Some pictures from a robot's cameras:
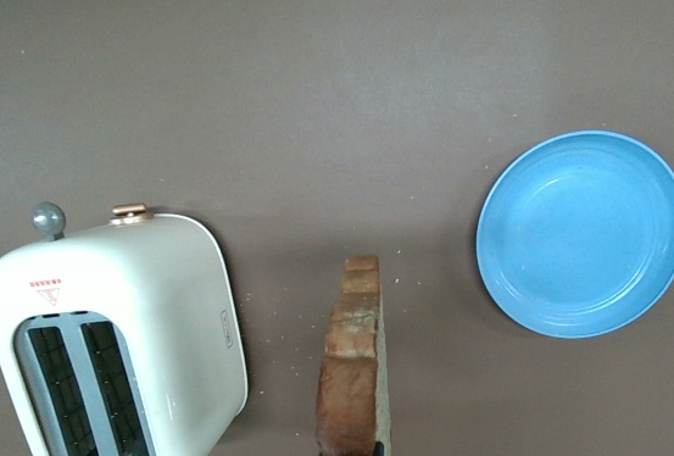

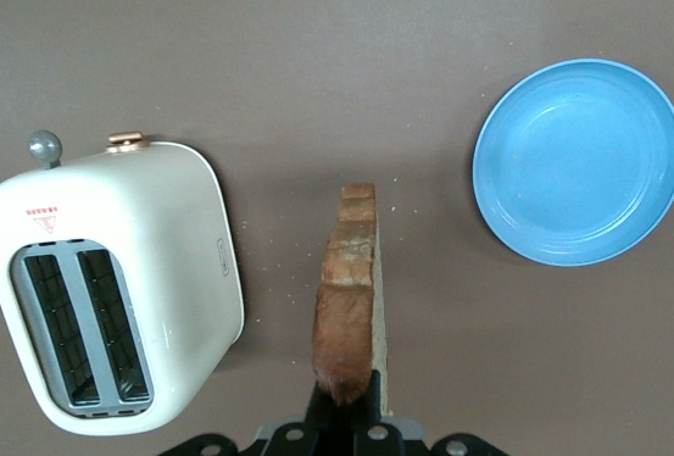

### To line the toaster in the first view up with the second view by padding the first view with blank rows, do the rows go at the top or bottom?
bottom

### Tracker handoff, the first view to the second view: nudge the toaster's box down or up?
up

